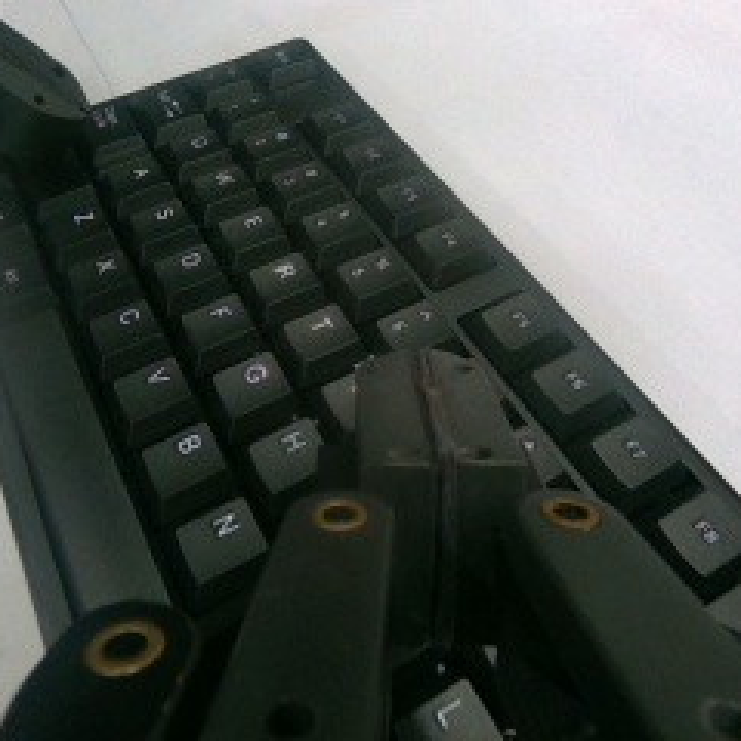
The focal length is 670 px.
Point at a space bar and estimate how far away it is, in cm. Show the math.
Location: (97, 538)
Edge pixels: (36, 481), (109, 456)
Apparent size = sqrt((109 - 36)**2 + (481 - 456)**2) = 77 px
Actual size ~ 1.5 cm
Distance from the camera = focal length * actual size / apparent size = 670 * 1.5 / 77 = 13.1 cm
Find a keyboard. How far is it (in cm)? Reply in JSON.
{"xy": [242, 248], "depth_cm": 16.5}
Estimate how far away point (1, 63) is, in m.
0.163
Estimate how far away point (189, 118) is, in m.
0.196
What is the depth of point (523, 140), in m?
0.222
